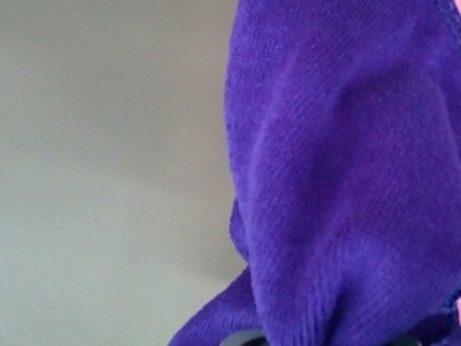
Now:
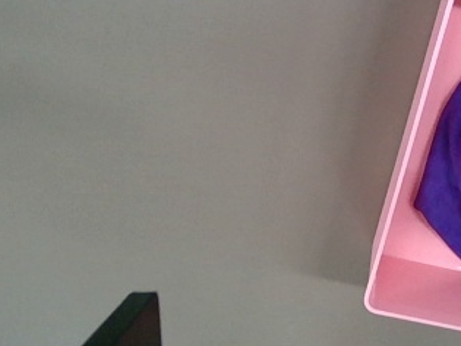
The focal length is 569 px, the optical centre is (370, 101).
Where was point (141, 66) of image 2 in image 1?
out of view
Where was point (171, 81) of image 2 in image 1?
out of view
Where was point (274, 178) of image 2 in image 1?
[154, 168]
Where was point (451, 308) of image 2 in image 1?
out of view
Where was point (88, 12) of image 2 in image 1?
out of view
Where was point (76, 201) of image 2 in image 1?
out of view
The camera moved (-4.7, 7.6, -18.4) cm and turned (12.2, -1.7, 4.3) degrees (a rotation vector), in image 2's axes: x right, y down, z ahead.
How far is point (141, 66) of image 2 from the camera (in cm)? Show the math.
In image 1: out of view, so can't triangulate
Depth by eye ≈ 58.1 cm
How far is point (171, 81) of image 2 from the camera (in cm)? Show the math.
In image 1: out of view, so can't triangulate
Depth by eye ≈ 58.5 cm
